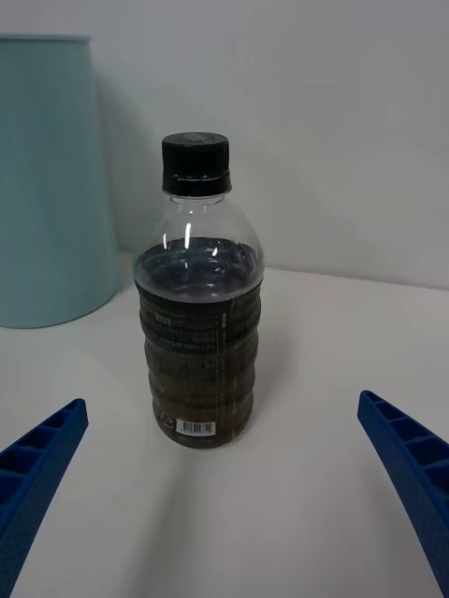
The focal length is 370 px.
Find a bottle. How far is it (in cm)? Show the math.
Location: (196, 308)
Edge pixels: (137, 290), (260, 290)
Apparent span = 260 - 137 = 123 px
True span ≈ 6.0 cm
Depth = focal length × true span / apparent span = 370 × 6.0 / 123 = 18.0 cm
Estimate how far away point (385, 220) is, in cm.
36.5
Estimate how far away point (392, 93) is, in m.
0.31
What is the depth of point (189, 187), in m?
0.16
